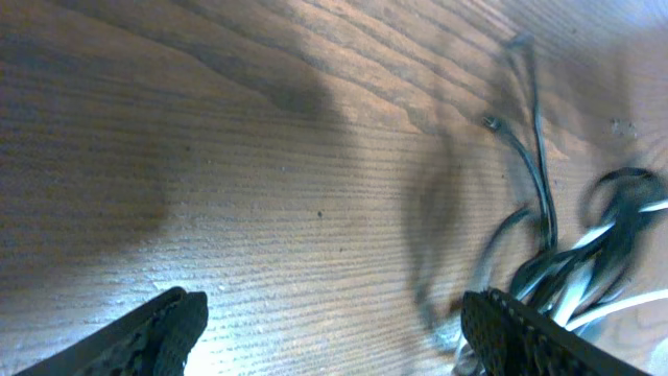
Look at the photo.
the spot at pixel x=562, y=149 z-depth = 30 cm
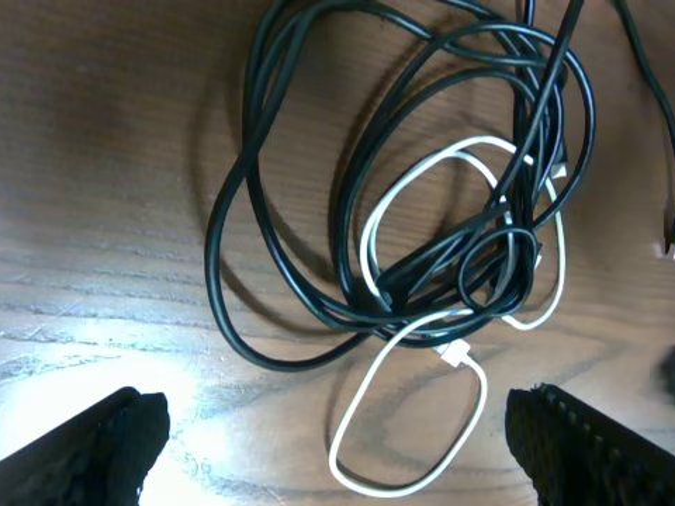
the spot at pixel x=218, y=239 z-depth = 17 cm
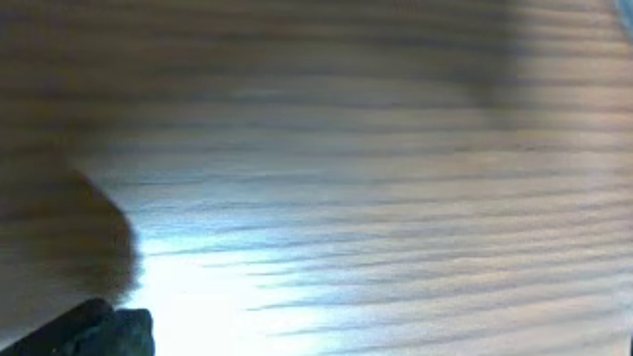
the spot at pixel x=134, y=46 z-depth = 10 cm
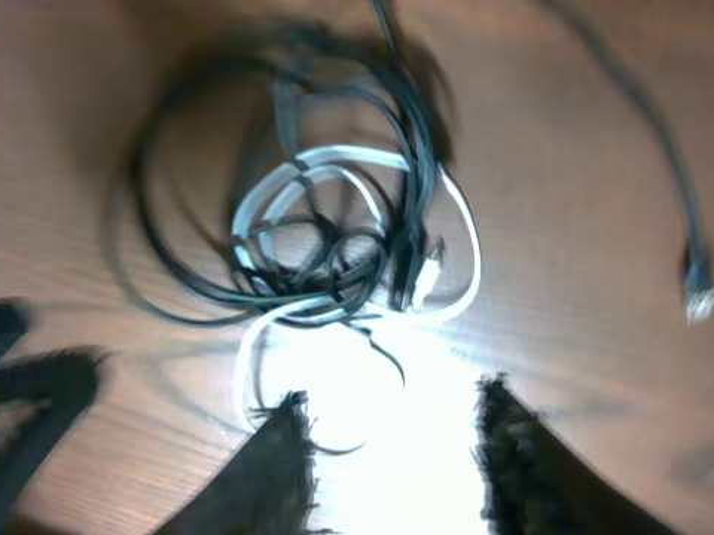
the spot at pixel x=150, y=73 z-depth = 28 cm
